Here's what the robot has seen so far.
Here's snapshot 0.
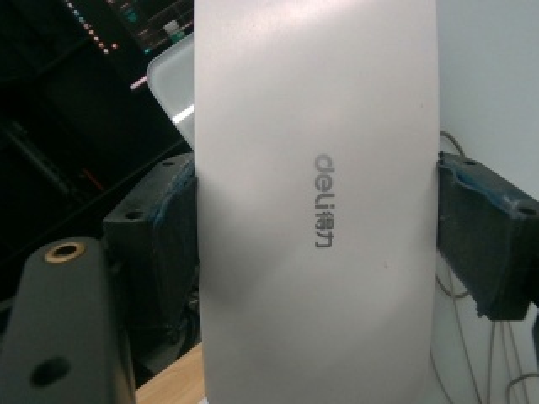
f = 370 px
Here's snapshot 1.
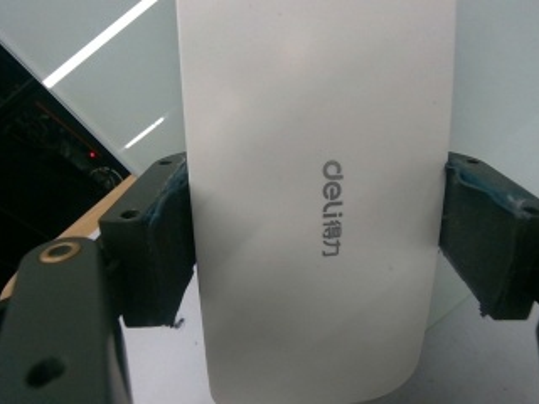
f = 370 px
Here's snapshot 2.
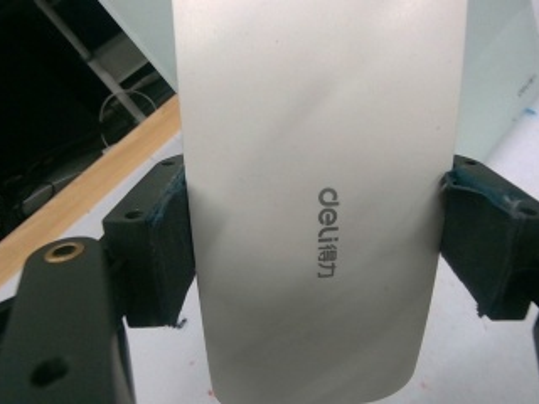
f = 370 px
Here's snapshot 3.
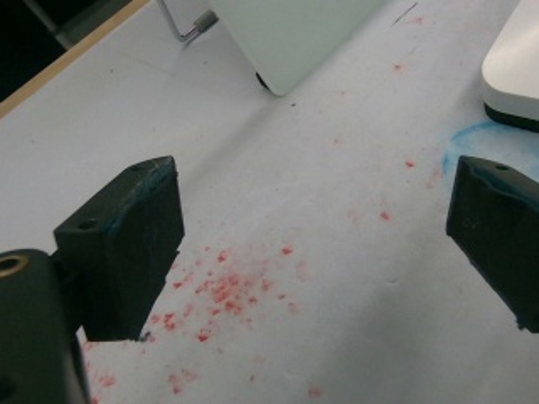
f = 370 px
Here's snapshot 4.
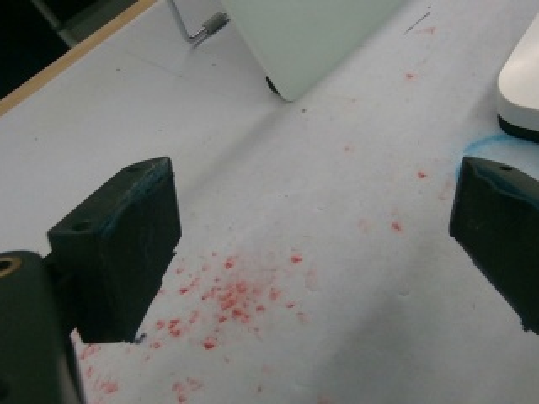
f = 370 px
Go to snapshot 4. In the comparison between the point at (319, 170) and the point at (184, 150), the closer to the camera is the point at (319, 170).
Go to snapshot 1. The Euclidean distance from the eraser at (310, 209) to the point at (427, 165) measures 31 mm.
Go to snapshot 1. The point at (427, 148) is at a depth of 88 mm.
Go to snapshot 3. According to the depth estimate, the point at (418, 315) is 129 mm from the camera.
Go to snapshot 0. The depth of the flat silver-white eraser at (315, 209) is 99 mm.
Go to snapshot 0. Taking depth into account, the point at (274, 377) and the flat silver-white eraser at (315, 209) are 51 mm apart.
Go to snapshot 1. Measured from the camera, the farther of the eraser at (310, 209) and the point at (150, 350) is the point at (150, 350).
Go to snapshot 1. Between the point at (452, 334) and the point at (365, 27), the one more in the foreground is the point at (365, 27).
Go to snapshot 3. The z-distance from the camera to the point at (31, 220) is 251 mm.
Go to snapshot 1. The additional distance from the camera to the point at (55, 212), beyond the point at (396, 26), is 1179 mm.
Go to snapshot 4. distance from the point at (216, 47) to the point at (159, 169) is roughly 231 mm
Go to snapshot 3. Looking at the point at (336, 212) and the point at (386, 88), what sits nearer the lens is the point at (336, 212).
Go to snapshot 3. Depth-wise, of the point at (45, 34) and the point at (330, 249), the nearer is the point at (330, 249).
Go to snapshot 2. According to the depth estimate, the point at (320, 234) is 93 mm from the camera.
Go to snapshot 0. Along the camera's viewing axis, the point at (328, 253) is 100 mm out.
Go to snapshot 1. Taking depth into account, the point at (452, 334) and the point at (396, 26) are 109 mm apart.
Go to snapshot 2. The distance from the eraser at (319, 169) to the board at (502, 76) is 209 mm.
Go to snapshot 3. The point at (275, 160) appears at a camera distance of 200 mm.
